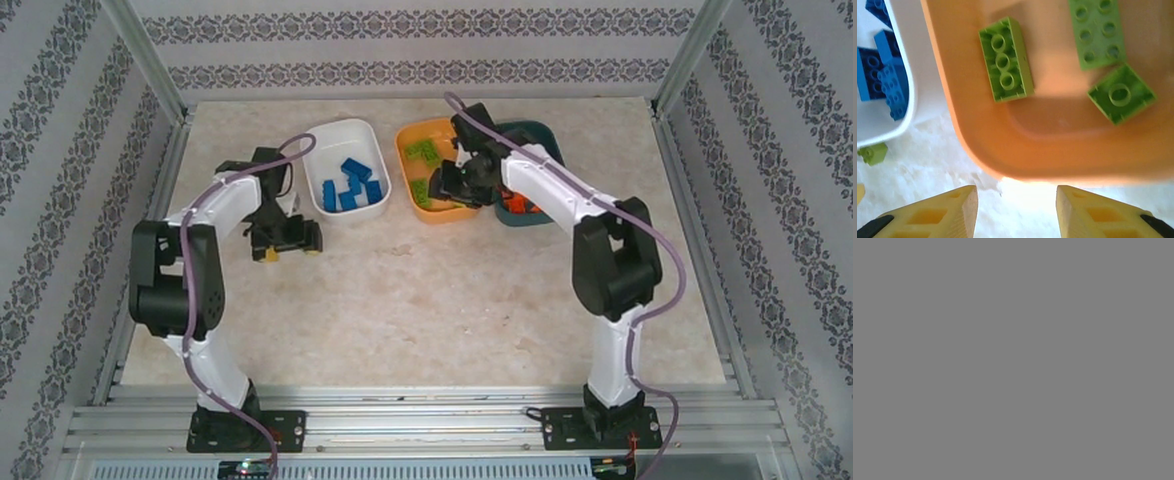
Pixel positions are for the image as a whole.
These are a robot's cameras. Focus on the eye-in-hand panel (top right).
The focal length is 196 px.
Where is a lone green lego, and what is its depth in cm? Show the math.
Pixel: (872, 154)
Edges: (862, 158), (887, 151)
Size in the image = √((887 - 862)² + (158 - 151)²) = 26 px
Physical size ≈ 3.7 cm
Depth = focal length × physical size / size in the image = 196 × 3.7 / 26 = 27.9 cm
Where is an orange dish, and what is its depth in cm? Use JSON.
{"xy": [981, 149], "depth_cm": 14.3}
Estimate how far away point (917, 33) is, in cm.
16.7
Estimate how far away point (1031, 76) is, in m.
0.176
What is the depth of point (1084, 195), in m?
0.079
